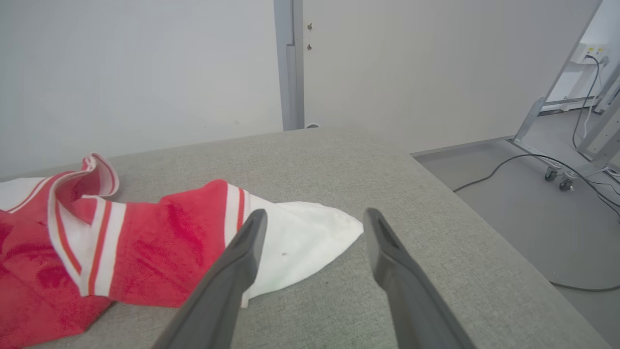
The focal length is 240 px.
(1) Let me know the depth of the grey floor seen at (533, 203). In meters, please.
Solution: 0.684 m
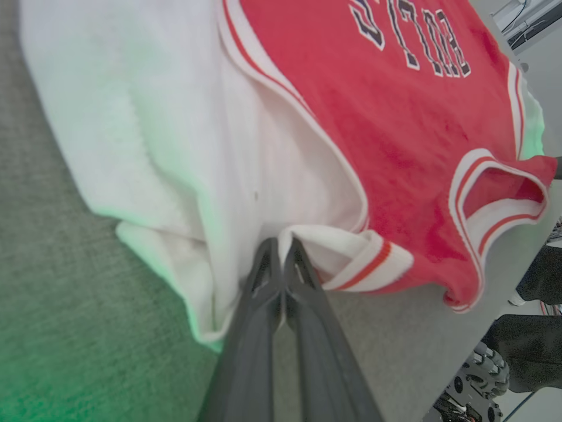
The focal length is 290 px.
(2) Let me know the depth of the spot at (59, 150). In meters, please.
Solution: 0.078 m
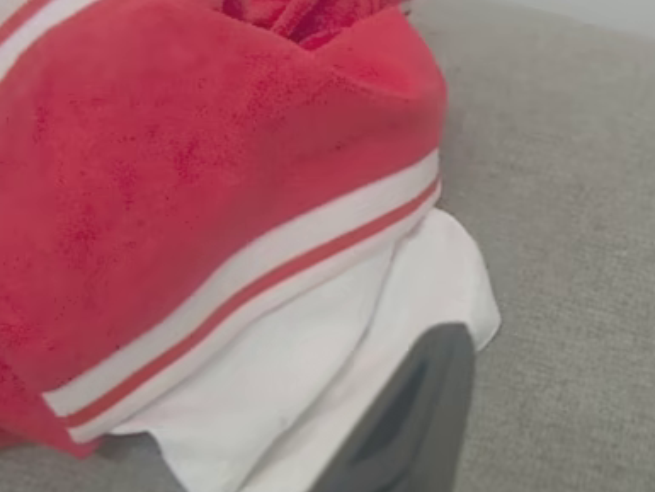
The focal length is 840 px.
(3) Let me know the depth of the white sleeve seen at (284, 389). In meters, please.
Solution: 0.224 m
